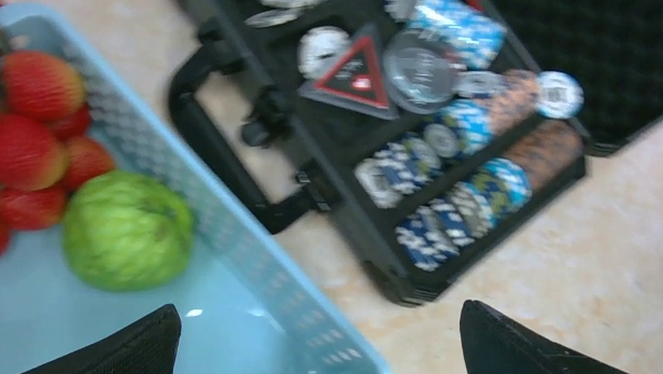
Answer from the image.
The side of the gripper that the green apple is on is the left.
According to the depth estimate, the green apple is 246 mm from the camera.
